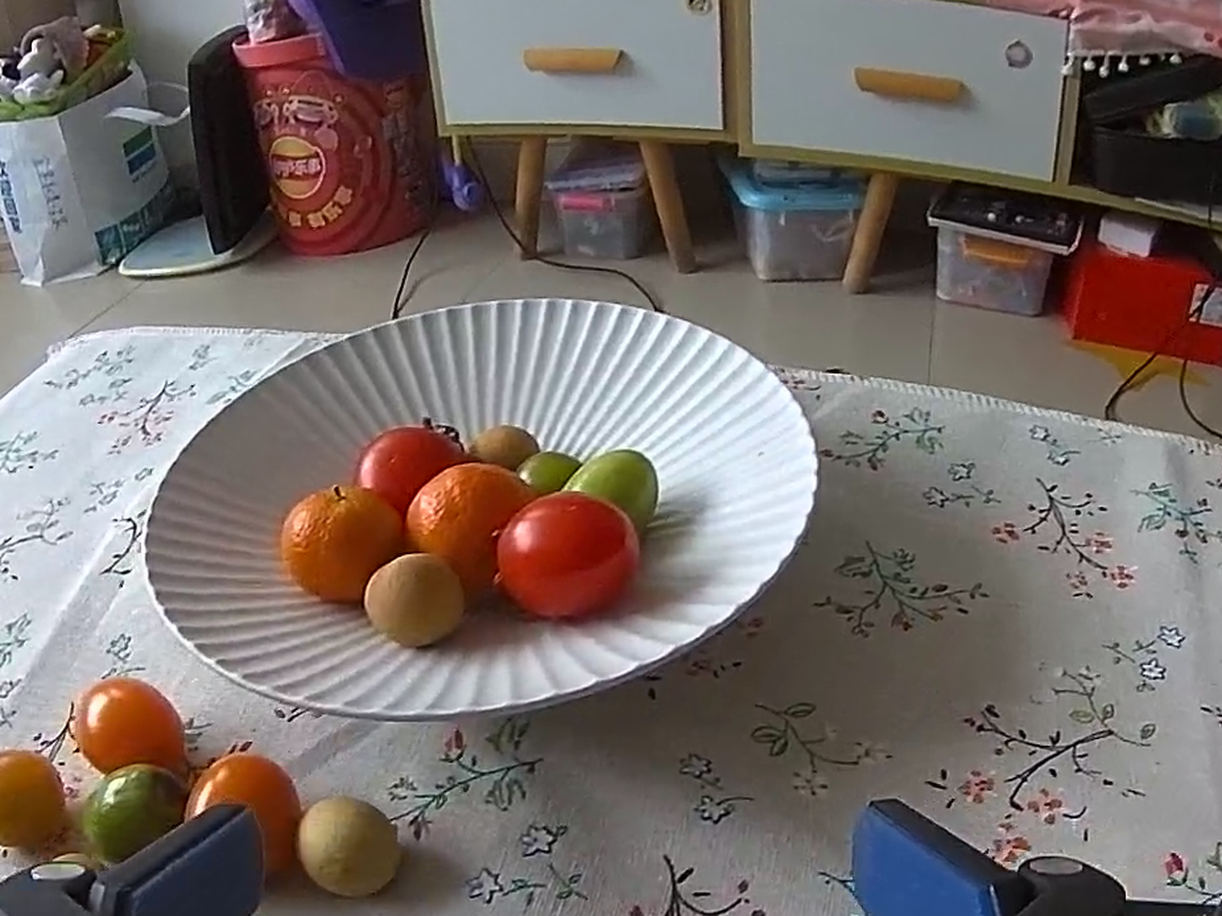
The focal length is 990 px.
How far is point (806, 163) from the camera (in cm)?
103.7
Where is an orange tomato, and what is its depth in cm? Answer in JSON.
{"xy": [131, 725], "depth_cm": 25.3}
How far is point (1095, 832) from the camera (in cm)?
22.1
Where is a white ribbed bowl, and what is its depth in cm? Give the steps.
Pixel: (698, 428)
Edge pixels: (150, 589), (812, 435)
Size in pixels = √((812 − 150)² + (589 − 435)²) = 680 px
True size ≈ 20.0 cm
Distance from the camera = focal length × true size ÷ size in pixels = 990 × 20.0 ÷ 680 = 29.1 cm
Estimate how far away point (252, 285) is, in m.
1.332
